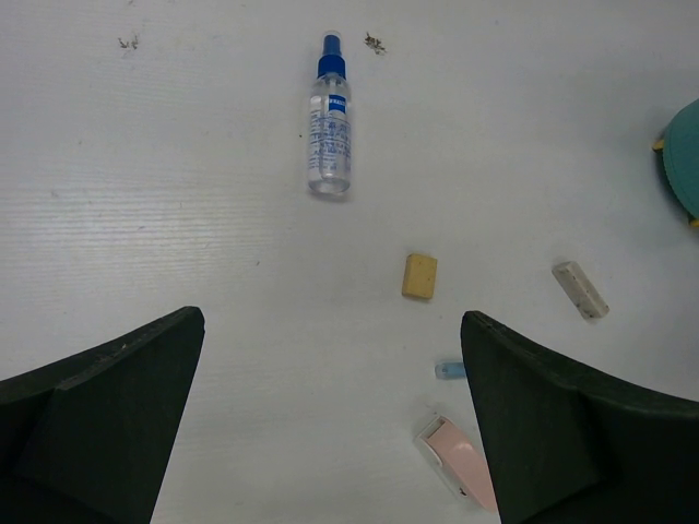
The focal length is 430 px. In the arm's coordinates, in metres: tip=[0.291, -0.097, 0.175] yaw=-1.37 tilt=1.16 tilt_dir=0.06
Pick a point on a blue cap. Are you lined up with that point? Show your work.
Blue cap: at (331, 62)
Spot straight below the gripper: (271, 348)
Error right in the image ~ 0.033 m
Error up in the image ~ 0.220 m
Image right, in the arm's axes = (cos(yaw), sin(yaw)) = (cos(-1.37), sin(-1.37)) = (0.199, -0.980)
Image up, in the arm's axes = (-sin(yaw), cos(yaw)) = (0.980, 0.199)
Move = error right * image right + error up * image up = 0.033 * (0.199, -0.980) + 0.220 * (0.980, 0.199) = (0.222, 0.011) m
Goal = tip + move = (0.291, -0.097) + (0.222, 0.011) = (0.513, -0.086) m
Length of the move = sqrt(0.222**2 + 0.011**2) = 0.222 m
Lined up (within 0.02 m)? 0.222 >= 0.02, so no
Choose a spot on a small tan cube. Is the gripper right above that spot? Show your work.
Small tan cube: at (421, 266)
Spot straight below the gripper: (271, 348)
Error right in the image ~ 0.111 m
Error up in the image ~ 0.064 m
Image right, in the arm's axes = (cos(yaw), sin(yaw)) = (cos(-1.37), sin(-1.37)) = (0.199, -0.980)
Image up, in the arm's axes = (-sin(yaw), cos(yaw)) = (0.980, 0.199)
Move = error right * image right + error up * image up = 0.111 * (0.199, -0.980) + 0.064 * (0.980, 0.199) = (0.085, -0.096) m
Goal = tip + move = (0.291, -0.097) + (0.085, -0.096) = (0.376, -0.193) m
Length of the move = sqrt(0.085**2 + (-0.096)**2) = 0.128 m
Lined up (within 0.02 m)? 0.128 >= 0.02, so no
